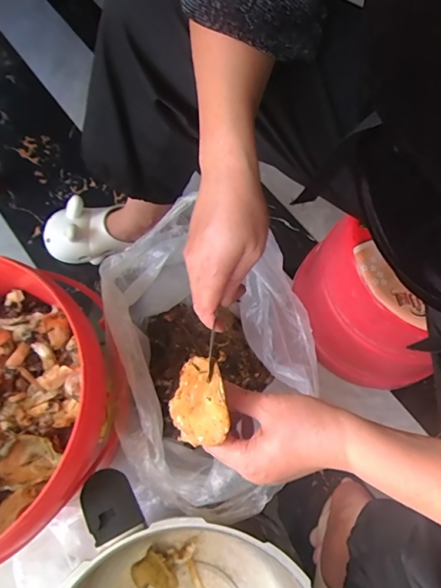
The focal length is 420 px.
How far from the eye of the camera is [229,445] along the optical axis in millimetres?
340

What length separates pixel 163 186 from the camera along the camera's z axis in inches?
24.07

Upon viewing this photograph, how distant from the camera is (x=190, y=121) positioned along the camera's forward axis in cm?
49.1

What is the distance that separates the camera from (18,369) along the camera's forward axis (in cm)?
51.2

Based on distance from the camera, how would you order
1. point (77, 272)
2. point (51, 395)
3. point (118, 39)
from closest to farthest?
point (118, 39)
point (51, 395)
point (77, 272)

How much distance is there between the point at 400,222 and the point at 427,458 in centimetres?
19.5

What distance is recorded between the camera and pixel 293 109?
42.3 centimetres

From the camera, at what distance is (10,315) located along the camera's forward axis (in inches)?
21.38

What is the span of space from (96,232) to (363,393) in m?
0.567

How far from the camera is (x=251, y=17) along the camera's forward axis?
33.7cm

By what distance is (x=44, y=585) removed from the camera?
571mm

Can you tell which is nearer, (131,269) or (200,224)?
(200,224)

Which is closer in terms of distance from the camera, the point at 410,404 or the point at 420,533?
the point at 420,533

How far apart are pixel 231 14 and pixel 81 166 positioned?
0.628 metres

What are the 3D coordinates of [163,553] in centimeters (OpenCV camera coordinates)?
(-8.5, 38.8, 62.2)

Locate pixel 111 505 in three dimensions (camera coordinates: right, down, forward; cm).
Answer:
(-12.8, 24.8, 48.9)

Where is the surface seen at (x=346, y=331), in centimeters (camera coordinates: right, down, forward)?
(19.1, 5.6, 62.9)

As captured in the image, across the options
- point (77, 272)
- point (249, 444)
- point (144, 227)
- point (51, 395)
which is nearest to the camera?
point (249, 444)

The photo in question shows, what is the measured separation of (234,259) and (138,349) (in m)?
0.220

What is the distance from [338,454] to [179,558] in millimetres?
443

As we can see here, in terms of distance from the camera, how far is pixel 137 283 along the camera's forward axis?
1.913 feet

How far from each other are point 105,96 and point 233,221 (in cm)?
32.7

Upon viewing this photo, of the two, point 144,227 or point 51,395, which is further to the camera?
point 144,227
